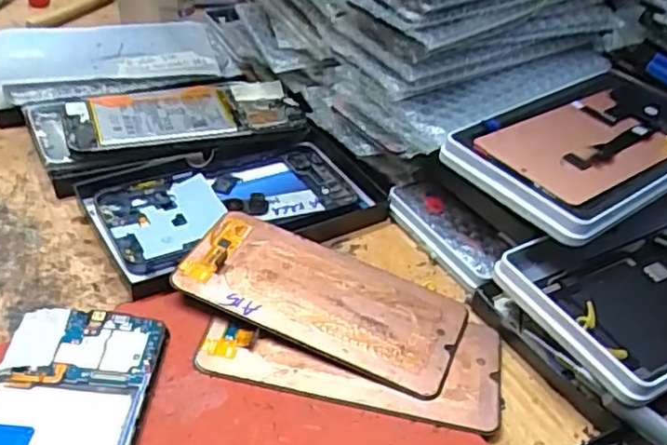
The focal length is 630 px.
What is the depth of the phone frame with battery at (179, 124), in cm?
44.5
